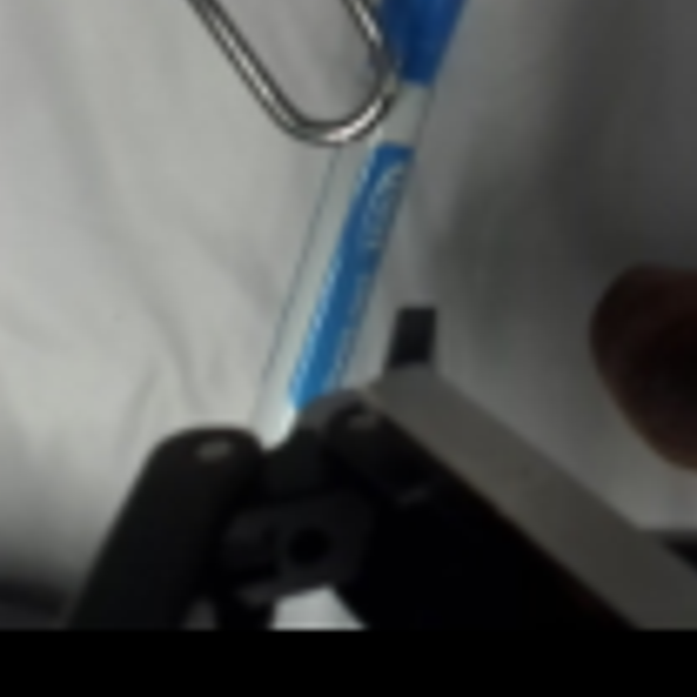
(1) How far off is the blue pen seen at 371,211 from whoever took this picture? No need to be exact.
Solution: Approximately 18 centimetres.
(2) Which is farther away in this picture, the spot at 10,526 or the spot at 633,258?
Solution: The spot at 10,526.
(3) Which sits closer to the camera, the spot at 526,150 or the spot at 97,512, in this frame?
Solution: The spot at 526,150.
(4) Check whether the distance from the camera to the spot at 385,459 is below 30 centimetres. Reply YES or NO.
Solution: YES.
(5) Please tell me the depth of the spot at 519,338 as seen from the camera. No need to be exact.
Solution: Approximately 20 centimetres.
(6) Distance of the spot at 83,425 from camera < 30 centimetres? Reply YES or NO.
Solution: YES.
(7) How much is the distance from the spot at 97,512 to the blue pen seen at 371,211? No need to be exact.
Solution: Approximately 11 centimetres.
